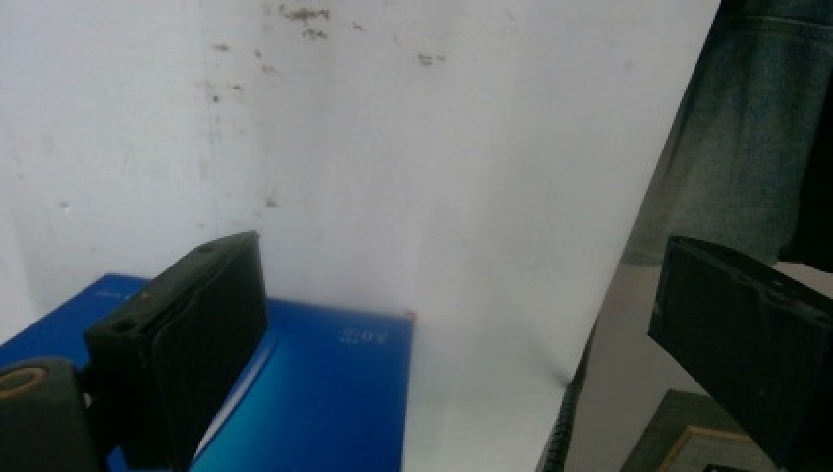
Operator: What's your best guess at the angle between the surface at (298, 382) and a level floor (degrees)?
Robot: 90 deg.
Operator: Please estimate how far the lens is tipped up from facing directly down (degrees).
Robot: 25 deg.
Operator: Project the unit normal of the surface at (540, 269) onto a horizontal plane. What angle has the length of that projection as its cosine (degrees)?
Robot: 90 deg.
